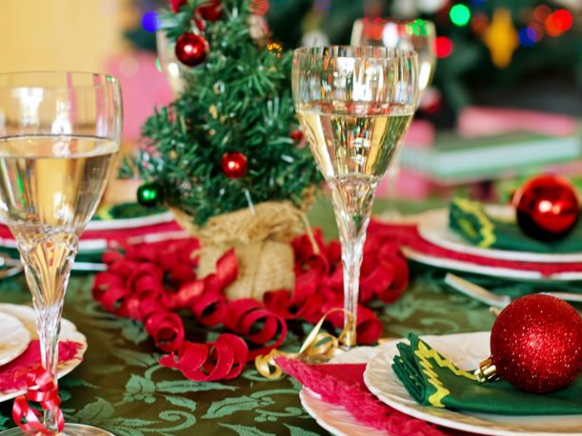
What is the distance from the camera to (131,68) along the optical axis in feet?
18.1

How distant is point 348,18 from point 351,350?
4.44m

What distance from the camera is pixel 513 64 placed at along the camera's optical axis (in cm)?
549

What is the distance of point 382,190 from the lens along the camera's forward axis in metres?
3.35

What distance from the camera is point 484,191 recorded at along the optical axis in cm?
343

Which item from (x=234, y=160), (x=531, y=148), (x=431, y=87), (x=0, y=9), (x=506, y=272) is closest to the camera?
(x=234, y=160)

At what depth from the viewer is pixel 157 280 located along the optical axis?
1.12 m

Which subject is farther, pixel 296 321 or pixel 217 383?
pixel 296 321

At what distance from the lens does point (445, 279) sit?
124cm

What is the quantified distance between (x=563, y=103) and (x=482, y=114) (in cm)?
138

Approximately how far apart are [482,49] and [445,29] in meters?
0.23

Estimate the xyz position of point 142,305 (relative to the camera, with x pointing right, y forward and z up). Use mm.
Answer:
(-147, 1062, -86)

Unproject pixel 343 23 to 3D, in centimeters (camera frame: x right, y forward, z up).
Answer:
(25, 520, 94)

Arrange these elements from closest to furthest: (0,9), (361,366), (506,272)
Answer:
(361,366) → (506,272) → (0,9)

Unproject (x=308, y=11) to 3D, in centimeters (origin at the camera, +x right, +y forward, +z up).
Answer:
(9, 542, 103)

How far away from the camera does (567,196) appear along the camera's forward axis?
4.29 feet

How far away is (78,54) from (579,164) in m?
4.26

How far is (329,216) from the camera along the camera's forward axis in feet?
5.31

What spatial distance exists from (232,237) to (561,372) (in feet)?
1.32

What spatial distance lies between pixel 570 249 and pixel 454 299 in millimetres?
198

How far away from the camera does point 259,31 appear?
45.1 inches

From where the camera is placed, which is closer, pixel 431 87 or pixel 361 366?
pixel 361 366
